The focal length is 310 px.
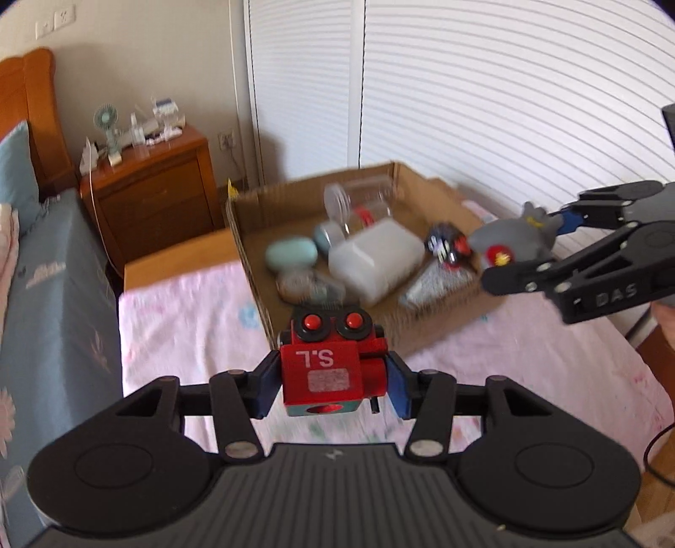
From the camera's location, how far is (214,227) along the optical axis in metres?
1.171

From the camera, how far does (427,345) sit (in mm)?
289

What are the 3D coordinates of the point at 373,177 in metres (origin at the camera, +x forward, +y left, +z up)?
(0.424, -0.055, 0.149)

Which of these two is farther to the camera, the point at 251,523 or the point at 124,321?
the point at 124,321

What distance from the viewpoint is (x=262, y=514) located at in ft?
0.136

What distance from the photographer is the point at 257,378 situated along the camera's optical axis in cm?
10.6

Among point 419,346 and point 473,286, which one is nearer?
point 473,286

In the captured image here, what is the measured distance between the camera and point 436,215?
390 millimetres

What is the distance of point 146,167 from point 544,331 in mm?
1089

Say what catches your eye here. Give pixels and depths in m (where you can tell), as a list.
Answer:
- box [253,245]: 0.389 m
- grey toy [513,240]: 0.173 m
- white bottle [376,261]: 0.296 m
- clear jar [359,202]
- pink floral cloth [182,312]: 0.327 m
- red train [331,363]: 0.134 m

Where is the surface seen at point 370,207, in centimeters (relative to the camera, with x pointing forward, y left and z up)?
(36.3, -4.3, 8.9)

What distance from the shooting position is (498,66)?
1.324ft

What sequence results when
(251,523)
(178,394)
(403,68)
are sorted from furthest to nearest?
(403,68) > (178,394) > (251,523)

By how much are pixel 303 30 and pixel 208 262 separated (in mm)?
863

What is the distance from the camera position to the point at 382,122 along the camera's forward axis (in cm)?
70.7

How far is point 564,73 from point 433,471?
573mm

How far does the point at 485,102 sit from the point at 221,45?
1.188 meters

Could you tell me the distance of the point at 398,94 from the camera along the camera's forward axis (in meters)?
0.620
